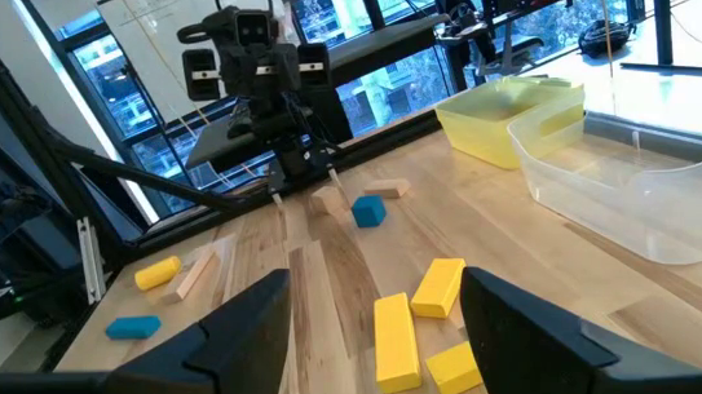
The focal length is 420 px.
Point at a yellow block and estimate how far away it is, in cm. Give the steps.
Pixel: (398, 359)
Opposite edges: (376, 346), (415, 340)
Size in the image = √((415 - 376)² + (346 - 340)²) = 39 px
Physical size ≈ 3.0 cm
Distance = focal length × physical size / size in the image = 420 × 3.0 / 39 = 32.3 cm
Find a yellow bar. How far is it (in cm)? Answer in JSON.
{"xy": [438, 290], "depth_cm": 34.9}
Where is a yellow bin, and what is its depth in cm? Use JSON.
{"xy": [486, 138], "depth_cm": 55.1}
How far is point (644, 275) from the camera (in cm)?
30.1
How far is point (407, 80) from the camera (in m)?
3.325
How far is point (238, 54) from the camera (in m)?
0.519
